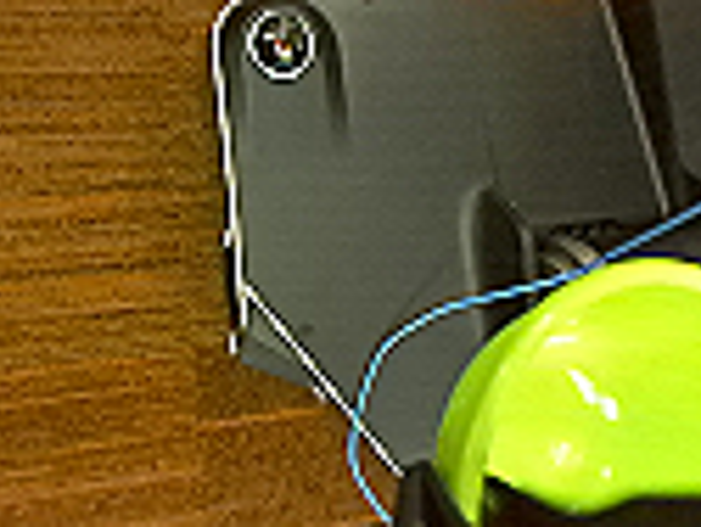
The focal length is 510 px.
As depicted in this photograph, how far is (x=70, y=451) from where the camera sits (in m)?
0.721

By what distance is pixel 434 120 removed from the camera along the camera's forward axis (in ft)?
1.483

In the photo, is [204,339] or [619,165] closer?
[619,165]

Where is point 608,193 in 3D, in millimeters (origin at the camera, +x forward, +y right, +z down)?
(514, 261, -71)

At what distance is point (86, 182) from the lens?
684 mm

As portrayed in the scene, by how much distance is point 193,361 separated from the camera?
72.6 cm

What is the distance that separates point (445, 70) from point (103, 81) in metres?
0.452

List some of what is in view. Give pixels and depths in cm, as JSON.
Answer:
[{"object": "lime-green bowl", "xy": [642, 395], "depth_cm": 14.4}]

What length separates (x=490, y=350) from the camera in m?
0.136

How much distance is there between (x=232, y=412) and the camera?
0.734m

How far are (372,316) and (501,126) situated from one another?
0.789 feet

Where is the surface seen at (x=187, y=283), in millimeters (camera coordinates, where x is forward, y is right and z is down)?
(710, -227, 27)

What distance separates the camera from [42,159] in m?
0.680

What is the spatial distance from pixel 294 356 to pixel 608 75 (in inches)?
17.12

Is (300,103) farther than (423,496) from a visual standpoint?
Yes

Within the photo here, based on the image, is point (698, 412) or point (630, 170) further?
point (630, 170)

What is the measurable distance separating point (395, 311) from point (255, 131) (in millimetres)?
191

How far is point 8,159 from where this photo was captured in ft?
2.223
